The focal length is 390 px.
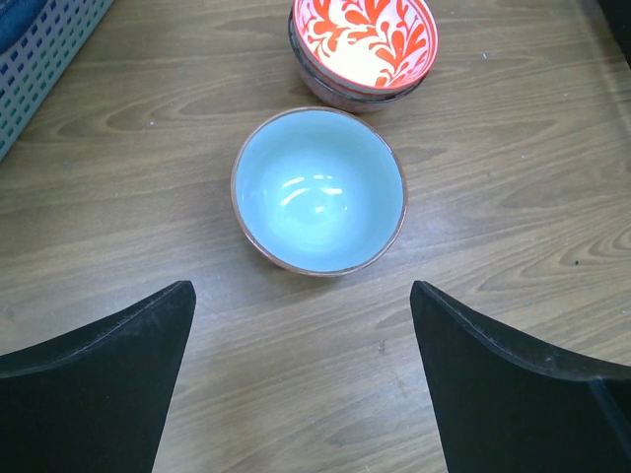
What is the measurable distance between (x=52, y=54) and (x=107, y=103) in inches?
1.85

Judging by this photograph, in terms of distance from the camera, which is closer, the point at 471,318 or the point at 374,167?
the point at 471,318

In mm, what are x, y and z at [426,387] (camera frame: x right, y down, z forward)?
(86, 116, 304)

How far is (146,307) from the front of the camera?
0.367 feet

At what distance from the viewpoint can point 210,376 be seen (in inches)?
10.88

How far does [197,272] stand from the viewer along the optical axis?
0.291m

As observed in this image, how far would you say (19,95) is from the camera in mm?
253

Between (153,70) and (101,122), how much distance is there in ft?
0.205

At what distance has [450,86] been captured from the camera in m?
0.375

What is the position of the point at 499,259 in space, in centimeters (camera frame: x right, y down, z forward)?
(16.1, 1.6, 34.2)

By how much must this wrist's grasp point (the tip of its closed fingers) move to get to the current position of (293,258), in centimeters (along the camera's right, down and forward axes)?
(-1.0, -0.7, 10.5)

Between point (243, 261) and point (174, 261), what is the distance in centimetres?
5.1

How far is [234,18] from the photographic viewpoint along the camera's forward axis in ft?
1.138

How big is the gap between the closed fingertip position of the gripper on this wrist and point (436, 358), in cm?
5.5

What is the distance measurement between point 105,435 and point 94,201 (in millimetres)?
244

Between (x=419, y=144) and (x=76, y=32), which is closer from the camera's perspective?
(x=76, y=32)

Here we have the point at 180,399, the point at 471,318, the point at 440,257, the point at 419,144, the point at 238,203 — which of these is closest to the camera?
the point at 471,318

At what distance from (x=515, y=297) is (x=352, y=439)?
7.27 inches

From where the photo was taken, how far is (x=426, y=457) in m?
0.292

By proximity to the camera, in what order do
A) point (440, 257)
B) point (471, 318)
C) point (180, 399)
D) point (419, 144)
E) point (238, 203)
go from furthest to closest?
point (419, 144), point (440, 257), point (180, 399), point (238, 203), point (471, 318)

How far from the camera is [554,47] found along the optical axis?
1.358ft

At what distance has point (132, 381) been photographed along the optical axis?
0.100 metres

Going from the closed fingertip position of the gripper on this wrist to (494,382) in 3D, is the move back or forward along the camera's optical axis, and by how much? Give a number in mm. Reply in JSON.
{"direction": "back", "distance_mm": 69}

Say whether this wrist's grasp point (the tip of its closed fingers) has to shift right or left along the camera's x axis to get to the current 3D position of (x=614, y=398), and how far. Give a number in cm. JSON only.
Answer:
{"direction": "right", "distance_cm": 4.4}

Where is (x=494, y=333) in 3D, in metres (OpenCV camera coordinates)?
(0.042, 0.022, 0.092)

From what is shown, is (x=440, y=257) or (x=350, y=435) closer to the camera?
(x=350, y=435)

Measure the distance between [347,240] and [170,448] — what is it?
0.189m
